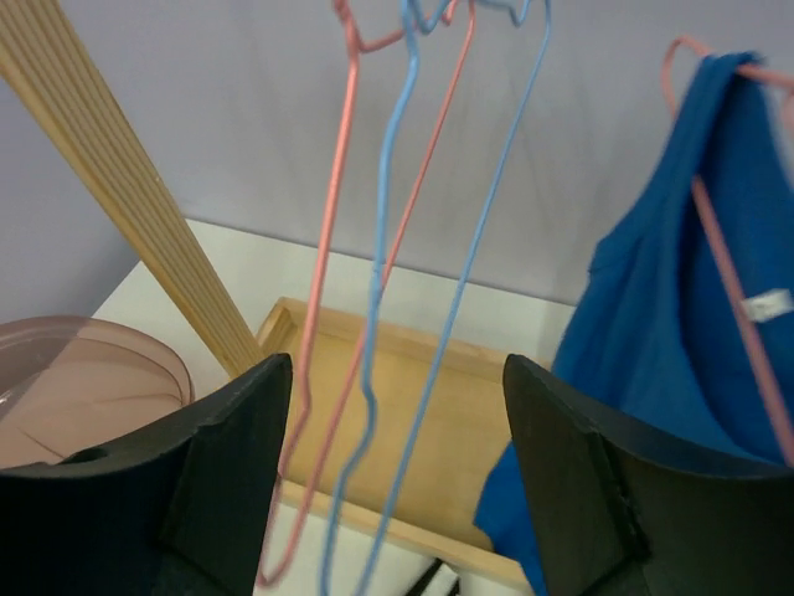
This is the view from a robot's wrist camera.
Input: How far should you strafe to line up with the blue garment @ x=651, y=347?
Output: About 7.0 inches to the right, I think.
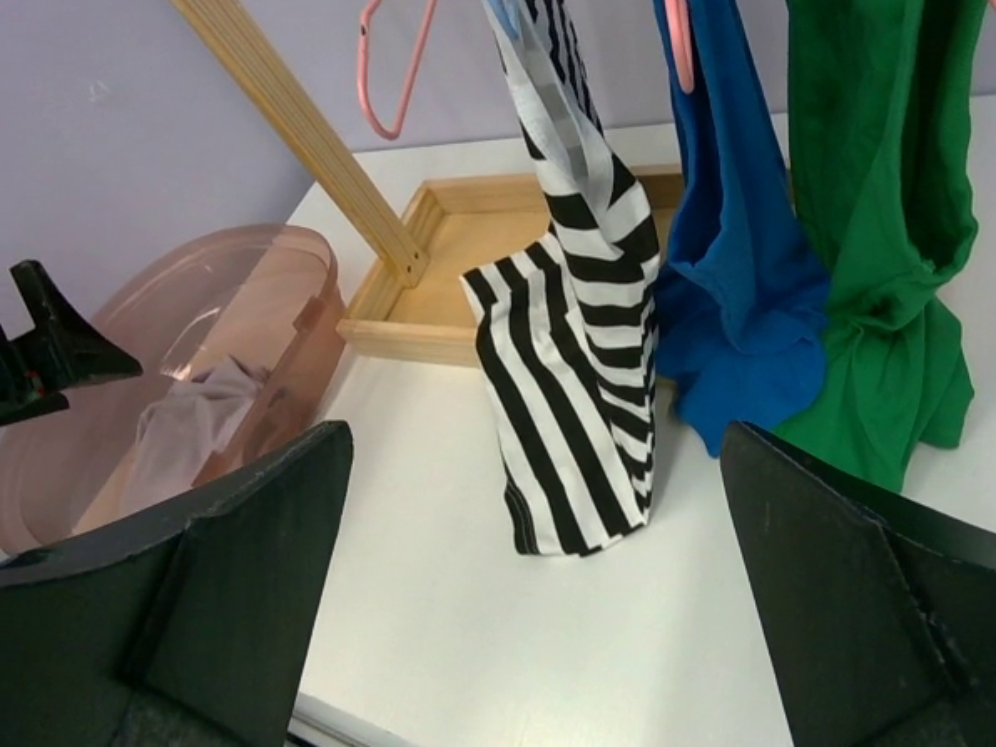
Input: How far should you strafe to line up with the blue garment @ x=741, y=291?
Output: About 5.3 inches to the right, I think.
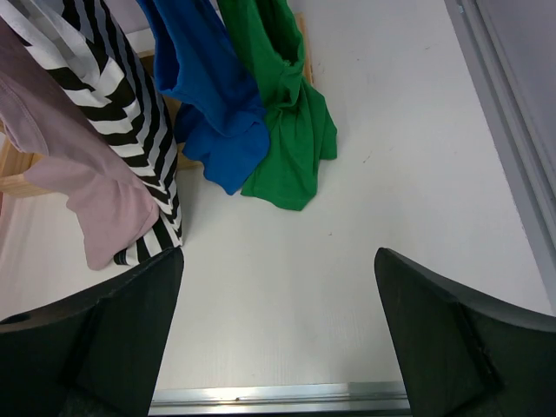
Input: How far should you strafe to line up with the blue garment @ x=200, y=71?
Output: About 3.3 inches to the left, I think.
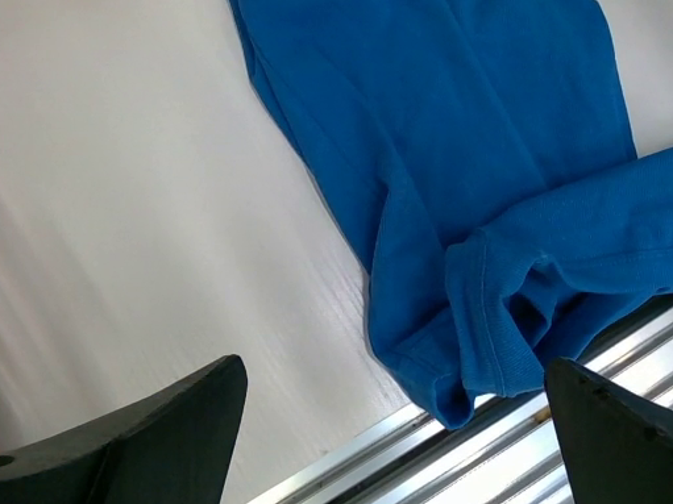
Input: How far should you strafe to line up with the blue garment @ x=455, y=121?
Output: About 1.2 inches to the right, I think.
